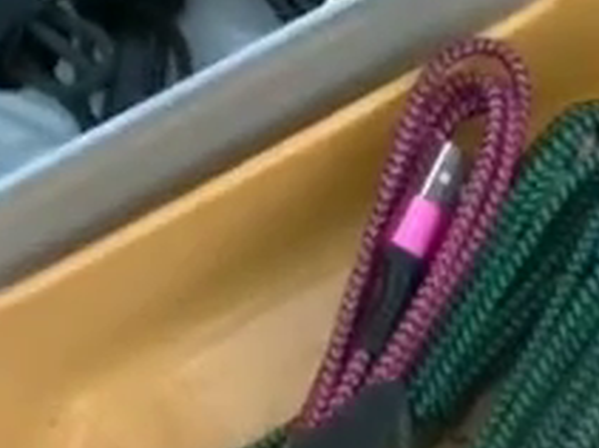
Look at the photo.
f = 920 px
what is distance of the point at (78, 432) to the camera
[centimetres] Answer in JSON. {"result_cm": 22.0}
how far away is the point at (231, 177) from the camera in this shot
[centimetres] Answer in JSON. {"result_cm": 18.0}
Can you tell if the point at (32, 415) is closer to the camera than the point at (344, 29)? Answer in JSON. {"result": false}
Estimate depth: the point at (415, 353). [centimetres] Answer in JSON. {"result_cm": 17.3}
Hey, which is nearer the camera, the point at (398, 435) or the point at (404, 355)? Answer in JSON. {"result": "point at (398, 435)"}
How far are the point at (78, 432) and the point at (398, 435) from each other in centimetres? Answer in JSON. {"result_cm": 14.5}
